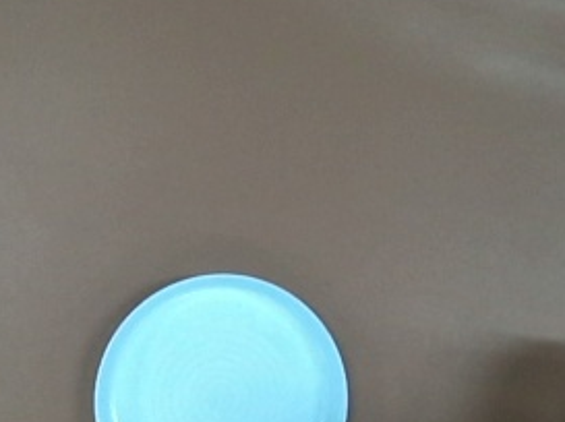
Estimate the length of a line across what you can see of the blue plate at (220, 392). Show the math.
Real size ≈ 18.5 cm
Edges: (96, 402), (346, 402)
Size in pixels = 346 − 96 = 250 px
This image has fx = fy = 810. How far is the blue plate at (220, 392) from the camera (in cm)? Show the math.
Distance from the camera = focal length × real size ÷ size in pixels = 810 × 18.5 ÷ 250 = 59.9 cm
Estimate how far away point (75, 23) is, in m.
0.598
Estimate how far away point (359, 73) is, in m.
0.622
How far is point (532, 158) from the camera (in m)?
0.637
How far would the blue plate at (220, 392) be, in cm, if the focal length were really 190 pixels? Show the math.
Distance from the camera = focal length × real size ÷ size in pixels = 190 × 18.5 ÷ 250 = 14.1 cm
